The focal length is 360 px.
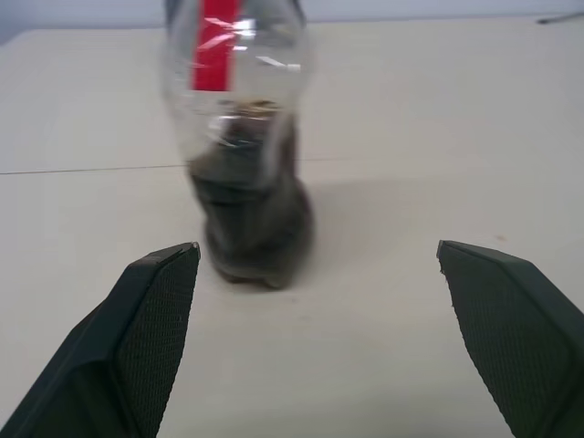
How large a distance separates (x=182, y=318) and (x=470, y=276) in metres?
0.070

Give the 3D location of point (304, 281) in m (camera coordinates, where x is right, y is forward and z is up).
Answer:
(0.006, 0.180, -0.030)

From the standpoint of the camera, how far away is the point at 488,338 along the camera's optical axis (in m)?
0.078

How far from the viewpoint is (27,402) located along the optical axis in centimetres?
5.4

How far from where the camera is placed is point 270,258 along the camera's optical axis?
0.556ft

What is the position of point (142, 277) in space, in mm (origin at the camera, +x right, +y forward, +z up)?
(-29, 72, -11)

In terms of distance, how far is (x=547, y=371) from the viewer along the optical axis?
0.062 metres

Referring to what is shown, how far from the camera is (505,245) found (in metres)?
0.188

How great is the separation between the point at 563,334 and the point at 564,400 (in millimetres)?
11

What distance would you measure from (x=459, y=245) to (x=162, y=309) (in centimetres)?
7.3

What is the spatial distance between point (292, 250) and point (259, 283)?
0.076 feet

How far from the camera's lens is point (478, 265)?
0.082 meters

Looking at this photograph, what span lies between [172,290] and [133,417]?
2.6 centimetres

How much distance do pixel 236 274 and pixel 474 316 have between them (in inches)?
4.34

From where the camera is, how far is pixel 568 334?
0.059 meters

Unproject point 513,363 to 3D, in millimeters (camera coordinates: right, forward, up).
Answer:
(44, 70, -28)

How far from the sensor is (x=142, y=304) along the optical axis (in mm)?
66

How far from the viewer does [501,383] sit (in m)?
0.074
